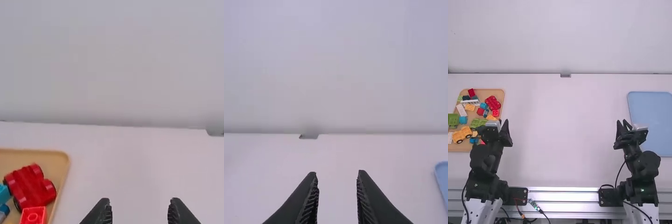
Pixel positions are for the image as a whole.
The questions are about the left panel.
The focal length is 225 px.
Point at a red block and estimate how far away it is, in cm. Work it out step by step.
Location: (33, 220)
Edge pixels: (20, 220), (46, 220)
Size in pixels = 46 − 20 = 26 px
Real size ≈ 3.6 cm
Distance = focal length × real size / size in pixels = 225 × 3.6 / 26 = 31.2 cm
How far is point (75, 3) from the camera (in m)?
0.448
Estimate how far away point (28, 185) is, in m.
0.374
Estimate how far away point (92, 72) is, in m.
0.526
